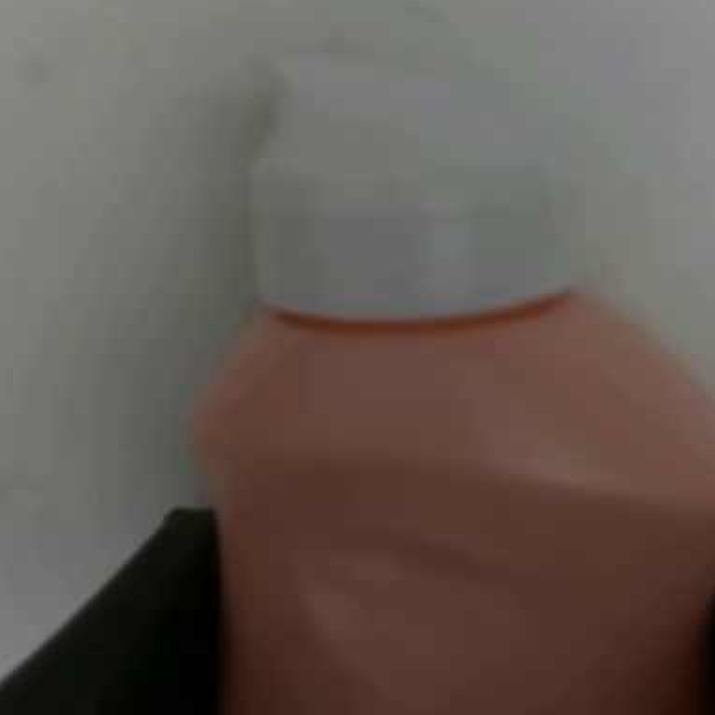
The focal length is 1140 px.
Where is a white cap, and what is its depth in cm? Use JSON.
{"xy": [401, 207], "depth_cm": 11.4}
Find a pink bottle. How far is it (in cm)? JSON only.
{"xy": [469, 510], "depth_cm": 10.0}
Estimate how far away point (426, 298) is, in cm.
11.4
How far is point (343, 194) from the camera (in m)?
0.114
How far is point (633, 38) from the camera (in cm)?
11.3
